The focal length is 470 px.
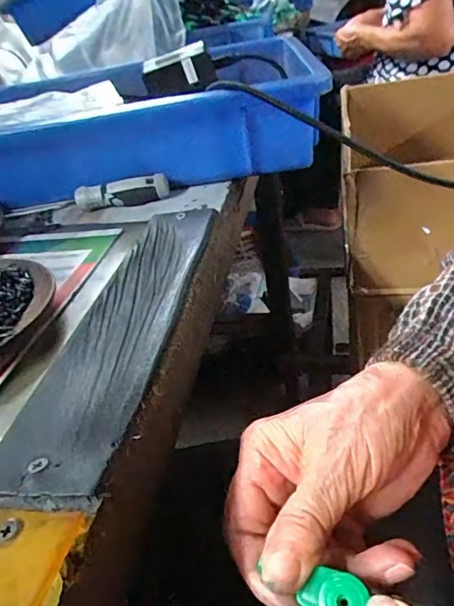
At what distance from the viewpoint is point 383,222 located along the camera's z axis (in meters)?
0.538

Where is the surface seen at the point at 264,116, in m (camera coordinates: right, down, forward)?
(0.029, -0.145, 0.368)

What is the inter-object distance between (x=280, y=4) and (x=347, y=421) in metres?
1.683

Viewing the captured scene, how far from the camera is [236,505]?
21.2 centimetres

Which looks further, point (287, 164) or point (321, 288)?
point (321, 288)

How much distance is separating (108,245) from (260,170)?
0.149m

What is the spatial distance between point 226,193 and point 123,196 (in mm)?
88

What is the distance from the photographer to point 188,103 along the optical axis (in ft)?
1.226

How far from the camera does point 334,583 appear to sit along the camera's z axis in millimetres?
182

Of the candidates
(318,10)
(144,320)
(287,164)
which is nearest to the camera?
(144,320)

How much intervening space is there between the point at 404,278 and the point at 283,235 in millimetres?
1097

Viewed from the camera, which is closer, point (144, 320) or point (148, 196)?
point (144, 320)

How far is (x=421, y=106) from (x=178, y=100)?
0.636 metres

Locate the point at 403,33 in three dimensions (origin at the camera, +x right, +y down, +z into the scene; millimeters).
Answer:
(407, -621, 1089)

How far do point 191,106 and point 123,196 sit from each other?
0.094m

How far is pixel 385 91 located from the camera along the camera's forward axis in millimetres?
833

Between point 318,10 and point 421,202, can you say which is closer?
point 421,202

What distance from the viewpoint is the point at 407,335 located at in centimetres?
24.8

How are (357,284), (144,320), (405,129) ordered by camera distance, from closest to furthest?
(144,320), (357,284), (405,129)

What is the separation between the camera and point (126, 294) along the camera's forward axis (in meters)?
0.266

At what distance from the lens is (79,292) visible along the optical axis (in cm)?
29.3

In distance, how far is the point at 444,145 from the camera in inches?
33.10

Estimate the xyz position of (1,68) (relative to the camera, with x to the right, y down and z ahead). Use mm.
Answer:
(-565, -585, 1184)
